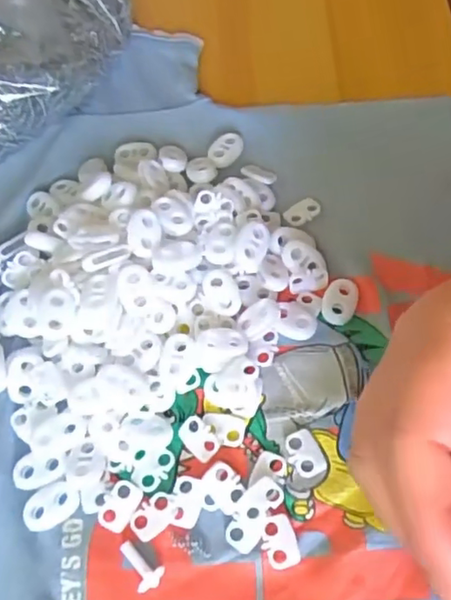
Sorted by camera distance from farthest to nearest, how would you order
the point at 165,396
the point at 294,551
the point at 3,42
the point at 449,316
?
the point at 3,42, the point at 165,396, the point at 294,551, the point at 449,316

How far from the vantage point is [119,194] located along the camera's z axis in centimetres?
28.3

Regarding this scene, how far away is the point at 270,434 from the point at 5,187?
19.6 centimetres

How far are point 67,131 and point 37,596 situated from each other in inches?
9.12

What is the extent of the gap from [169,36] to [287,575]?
30.0cm

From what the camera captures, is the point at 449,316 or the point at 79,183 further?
the point at 79,183

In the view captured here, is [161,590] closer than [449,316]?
No

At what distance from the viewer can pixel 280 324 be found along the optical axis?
26.0 centimetres

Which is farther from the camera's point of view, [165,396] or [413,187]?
[413,187]

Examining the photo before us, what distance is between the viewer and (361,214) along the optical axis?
0.956 ft

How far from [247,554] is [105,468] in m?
0.066

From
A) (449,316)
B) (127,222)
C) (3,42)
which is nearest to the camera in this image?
(449,316)

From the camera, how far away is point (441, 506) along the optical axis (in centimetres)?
13.9

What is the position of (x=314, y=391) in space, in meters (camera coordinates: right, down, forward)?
(0.038, 0.039, 0.249)

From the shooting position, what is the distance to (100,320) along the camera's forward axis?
251 mm

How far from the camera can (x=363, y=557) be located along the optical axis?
0.708 feet

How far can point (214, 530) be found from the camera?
228 millimetres

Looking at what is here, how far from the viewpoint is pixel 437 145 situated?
305 mm

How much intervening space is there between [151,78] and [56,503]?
0.779ft

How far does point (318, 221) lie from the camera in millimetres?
290

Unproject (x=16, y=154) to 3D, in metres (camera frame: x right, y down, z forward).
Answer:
(-0.113, -0.079, 0.327)

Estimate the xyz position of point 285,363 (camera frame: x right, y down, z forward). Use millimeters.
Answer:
(26, 28, 258)

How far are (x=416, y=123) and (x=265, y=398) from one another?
17.1 centimetres
